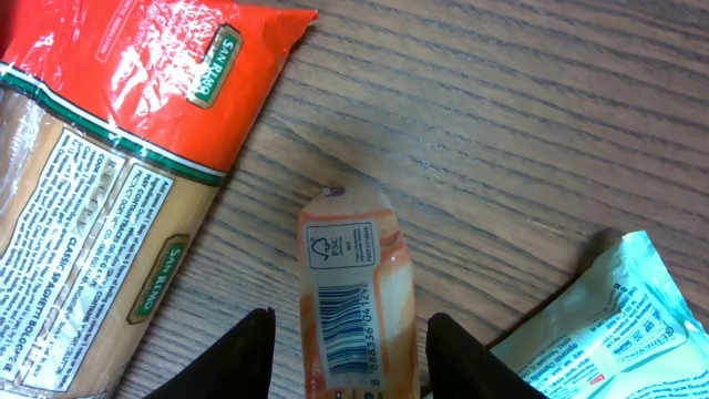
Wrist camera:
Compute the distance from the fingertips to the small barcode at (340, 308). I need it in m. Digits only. 0.011
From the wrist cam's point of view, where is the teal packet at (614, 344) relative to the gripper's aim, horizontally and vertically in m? 0.084 to the right, 0.019 down
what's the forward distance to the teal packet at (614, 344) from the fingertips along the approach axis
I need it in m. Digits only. 0.013
